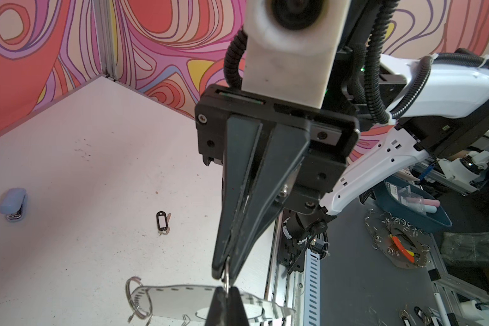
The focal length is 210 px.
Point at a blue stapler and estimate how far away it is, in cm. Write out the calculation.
Pixel: (14, 204)
Edges: (8, 220), (15, 188)
Size in pixels = sqrt((15 - 8)^2 + (220 - 188)^2) = 33 px
Real size: about 6.0 cm
Distance = focal length * real size / size in pixels = 210 * 6.0 / 33 = 38.2 cm
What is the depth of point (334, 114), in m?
0.13
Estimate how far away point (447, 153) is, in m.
0.33
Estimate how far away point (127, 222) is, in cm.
47.5
